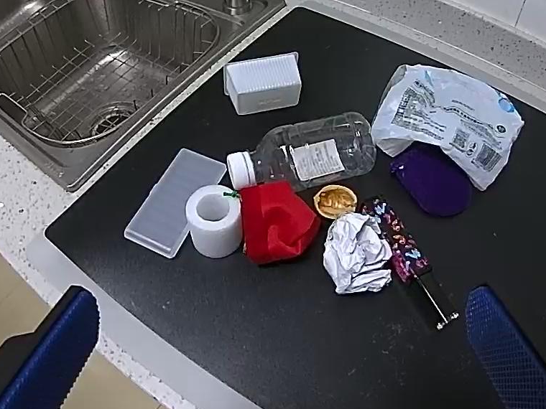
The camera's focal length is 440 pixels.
[request] Which word wrongly describes where the red pouch @ column 281, row 223 is relative to the purple pouch @ column 429, row 175, left or right?
[reply] right
[request] Once the picture is given a quarter turn to the left, is the purple pouch @ column 429, row 175 positioned lower or higher than the white tape roll @ column 213, row 210?
[reply] higher
